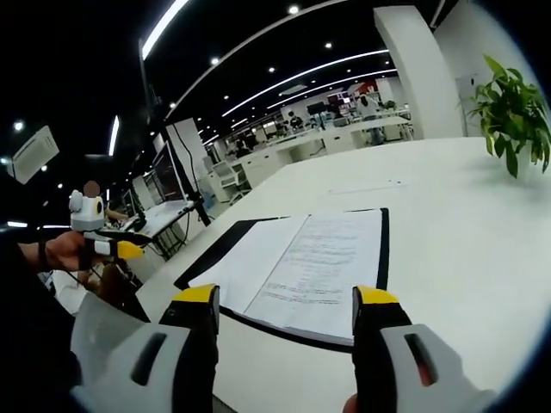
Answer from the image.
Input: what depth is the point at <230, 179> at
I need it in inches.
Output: It's 133.3in away.
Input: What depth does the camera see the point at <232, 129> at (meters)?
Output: The point at <232, 129> sits about 5.353m away.
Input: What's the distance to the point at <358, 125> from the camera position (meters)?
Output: That's 2.495m.
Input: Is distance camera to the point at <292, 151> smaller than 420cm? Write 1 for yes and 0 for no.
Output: 1
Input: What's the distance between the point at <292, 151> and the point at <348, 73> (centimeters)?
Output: Somewhere around 471.3cm.
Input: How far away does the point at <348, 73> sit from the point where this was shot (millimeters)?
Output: About 4880mm from the camera.
